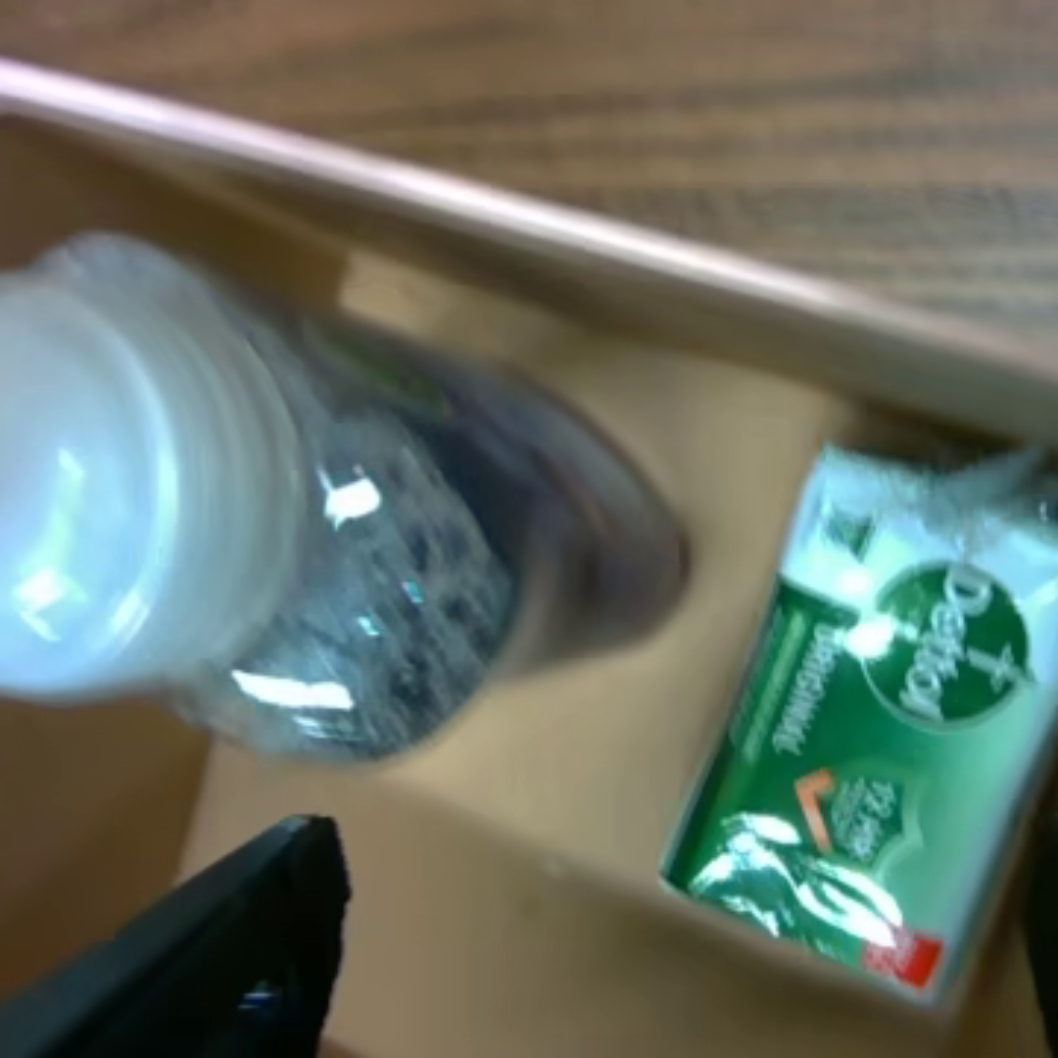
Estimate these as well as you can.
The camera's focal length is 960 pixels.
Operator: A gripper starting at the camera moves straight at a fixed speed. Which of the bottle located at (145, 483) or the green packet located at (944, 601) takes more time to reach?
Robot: the green packet
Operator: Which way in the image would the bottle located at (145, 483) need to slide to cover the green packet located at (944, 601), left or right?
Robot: right
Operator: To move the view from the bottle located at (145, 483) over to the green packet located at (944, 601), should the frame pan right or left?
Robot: right
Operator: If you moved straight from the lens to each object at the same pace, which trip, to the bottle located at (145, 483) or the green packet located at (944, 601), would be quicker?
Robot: the bottle
